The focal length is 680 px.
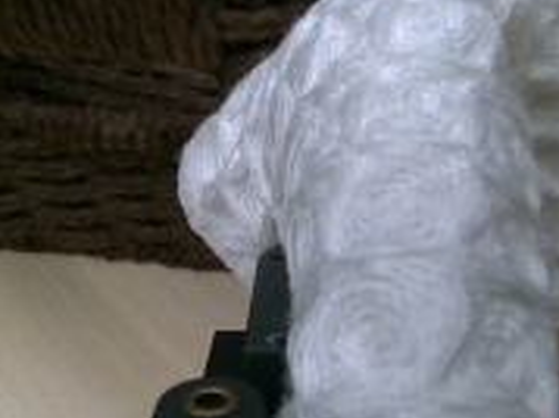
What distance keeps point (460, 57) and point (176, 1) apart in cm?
7.3

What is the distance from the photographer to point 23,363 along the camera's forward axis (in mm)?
211

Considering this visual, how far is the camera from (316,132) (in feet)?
0.251

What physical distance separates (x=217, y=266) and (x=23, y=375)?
0.068 metres

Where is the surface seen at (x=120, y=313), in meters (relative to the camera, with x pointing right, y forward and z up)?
(-0.051, 0.219, -0.034)

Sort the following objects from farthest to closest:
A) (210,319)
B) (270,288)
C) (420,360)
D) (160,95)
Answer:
(210,319) → (160,95) → (270,288) → (420,360)

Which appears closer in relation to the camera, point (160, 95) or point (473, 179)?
point (473, 179)

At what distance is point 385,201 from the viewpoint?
0.068 metres

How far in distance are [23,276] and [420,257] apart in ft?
0.641

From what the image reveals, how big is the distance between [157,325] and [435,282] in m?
0.163

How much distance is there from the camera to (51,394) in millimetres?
203

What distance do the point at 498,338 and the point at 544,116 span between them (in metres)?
0.034

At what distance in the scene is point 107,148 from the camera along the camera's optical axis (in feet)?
0.576

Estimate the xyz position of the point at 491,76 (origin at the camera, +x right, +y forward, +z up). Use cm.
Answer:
(2.3, 7.3, 1.4)

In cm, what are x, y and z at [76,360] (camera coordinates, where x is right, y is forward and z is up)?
(-6.3, 21.0, -4.7)

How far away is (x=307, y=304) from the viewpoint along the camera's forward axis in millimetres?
70

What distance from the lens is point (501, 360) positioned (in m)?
0.063

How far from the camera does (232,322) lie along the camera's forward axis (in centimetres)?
21.3

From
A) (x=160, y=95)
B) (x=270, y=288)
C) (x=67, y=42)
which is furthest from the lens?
(x=160, y=95)

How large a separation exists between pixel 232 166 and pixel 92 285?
14.1 cm

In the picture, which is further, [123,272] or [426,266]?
[123,272]

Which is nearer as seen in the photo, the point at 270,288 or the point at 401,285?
the point at 401,285

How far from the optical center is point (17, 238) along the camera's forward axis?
0.748 ft
